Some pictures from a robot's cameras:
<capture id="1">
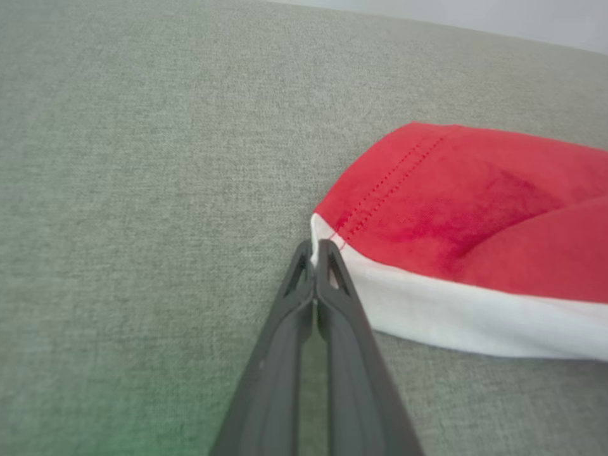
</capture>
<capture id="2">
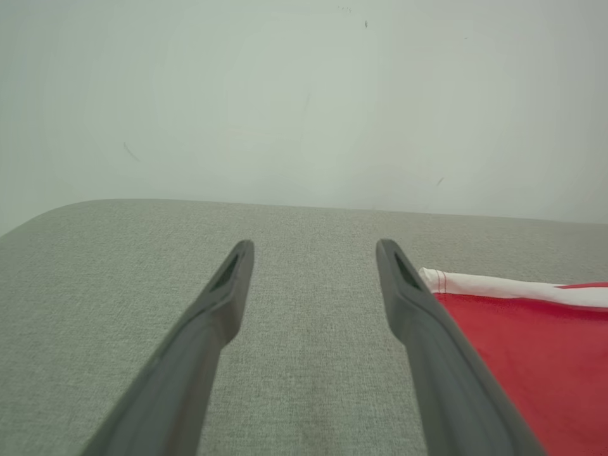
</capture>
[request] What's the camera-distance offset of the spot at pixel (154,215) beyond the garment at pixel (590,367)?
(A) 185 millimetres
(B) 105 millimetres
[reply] A
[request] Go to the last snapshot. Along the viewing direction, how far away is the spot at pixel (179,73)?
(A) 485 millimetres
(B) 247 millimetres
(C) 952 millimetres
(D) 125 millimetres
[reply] A
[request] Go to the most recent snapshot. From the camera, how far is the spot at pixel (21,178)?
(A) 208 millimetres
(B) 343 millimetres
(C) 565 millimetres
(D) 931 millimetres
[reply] C
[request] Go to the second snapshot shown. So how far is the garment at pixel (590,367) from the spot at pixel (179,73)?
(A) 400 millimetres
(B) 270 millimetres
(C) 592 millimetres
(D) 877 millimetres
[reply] C
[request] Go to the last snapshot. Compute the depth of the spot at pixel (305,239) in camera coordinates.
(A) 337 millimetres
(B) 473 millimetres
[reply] A
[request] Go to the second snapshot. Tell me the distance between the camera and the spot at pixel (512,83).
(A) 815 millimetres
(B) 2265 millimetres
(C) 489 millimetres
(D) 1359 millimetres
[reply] C
